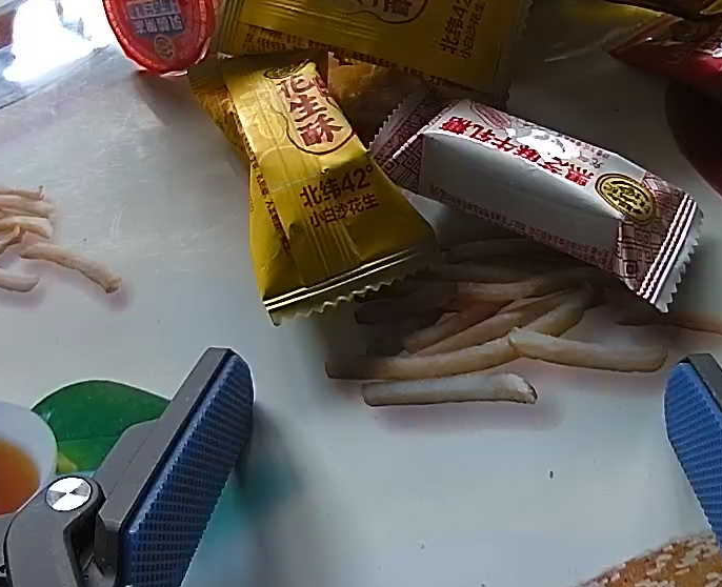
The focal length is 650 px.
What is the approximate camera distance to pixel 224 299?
0.14m

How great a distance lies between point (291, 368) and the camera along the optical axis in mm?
130

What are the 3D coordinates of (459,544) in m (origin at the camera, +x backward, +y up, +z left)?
(-0.110, -0.046, -0.016)

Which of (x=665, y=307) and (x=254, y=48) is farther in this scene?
(x=254, y=48)

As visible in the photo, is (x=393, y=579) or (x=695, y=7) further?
(x=695, y=7)

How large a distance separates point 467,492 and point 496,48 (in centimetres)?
10.1

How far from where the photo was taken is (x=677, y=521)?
0.10m

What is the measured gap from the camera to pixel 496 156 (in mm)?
126

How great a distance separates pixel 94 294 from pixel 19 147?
0.06 meters

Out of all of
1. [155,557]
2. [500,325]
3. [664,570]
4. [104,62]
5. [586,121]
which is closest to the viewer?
[155,557]

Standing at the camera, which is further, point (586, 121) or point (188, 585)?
point (586, 121)

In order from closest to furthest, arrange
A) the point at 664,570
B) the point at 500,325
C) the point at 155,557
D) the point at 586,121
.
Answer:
the point at 155,557, the point at 664,570, the point at 500,325, the point at 586,121

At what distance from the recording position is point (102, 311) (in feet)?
0.46

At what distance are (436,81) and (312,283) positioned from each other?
59mm

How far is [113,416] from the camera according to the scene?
12.8 cm

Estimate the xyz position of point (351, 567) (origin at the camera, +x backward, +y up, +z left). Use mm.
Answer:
(-110, -50, 3)

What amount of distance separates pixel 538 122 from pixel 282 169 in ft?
0.23

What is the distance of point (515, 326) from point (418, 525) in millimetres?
45

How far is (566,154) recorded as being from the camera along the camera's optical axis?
0.13m

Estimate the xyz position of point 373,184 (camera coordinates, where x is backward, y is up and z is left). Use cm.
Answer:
(-13.0, 2.2, -0.2)

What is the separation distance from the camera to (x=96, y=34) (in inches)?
7.56

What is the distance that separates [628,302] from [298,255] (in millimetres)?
69

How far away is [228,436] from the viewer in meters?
0.11
